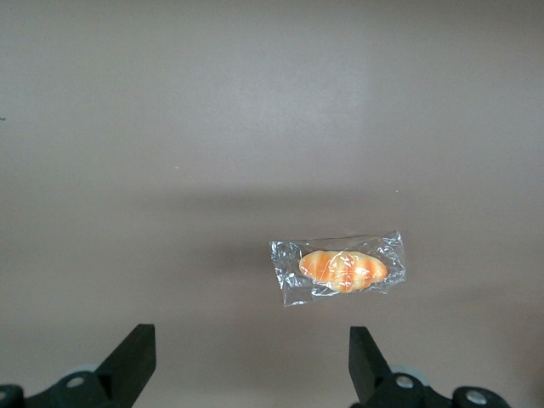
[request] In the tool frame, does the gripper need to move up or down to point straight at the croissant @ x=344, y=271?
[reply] Move down.
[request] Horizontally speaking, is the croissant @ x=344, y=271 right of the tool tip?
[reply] Yes
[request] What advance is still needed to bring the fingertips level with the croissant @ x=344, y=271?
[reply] 311mm along the approach axis.
